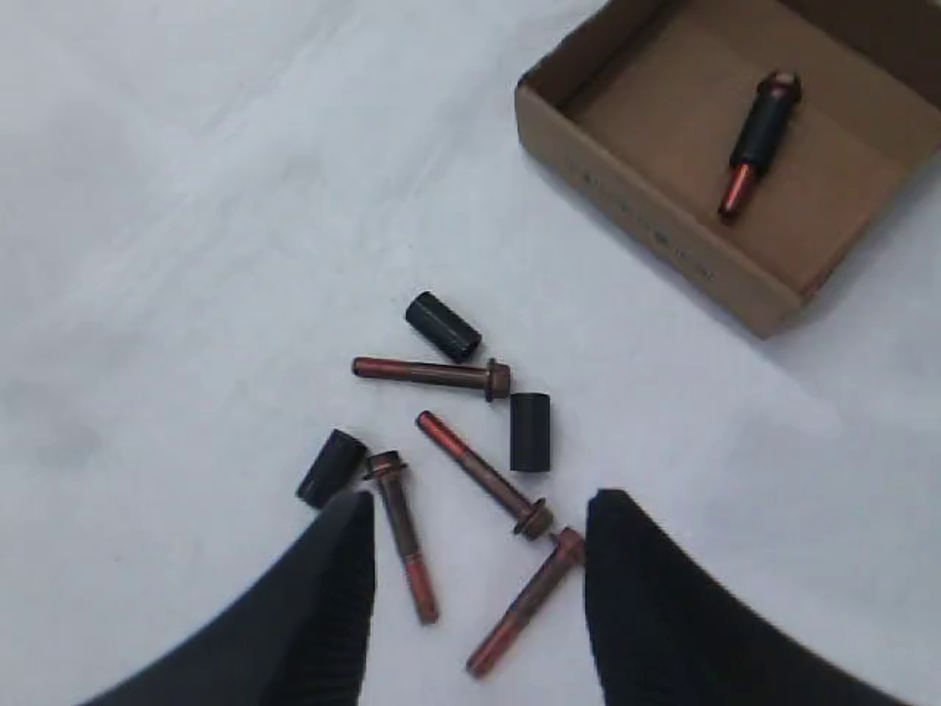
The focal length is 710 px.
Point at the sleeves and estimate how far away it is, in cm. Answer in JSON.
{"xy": [530, 430], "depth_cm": 31.3}
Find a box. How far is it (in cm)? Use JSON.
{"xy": [662, 243], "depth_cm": 32.7}
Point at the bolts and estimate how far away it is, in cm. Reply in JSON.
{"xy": [430, 375], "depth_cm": 33.5}
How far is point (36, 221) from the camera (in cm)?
38.8
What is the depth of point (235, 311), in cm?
36.4
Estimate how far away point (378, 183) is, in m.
0.376
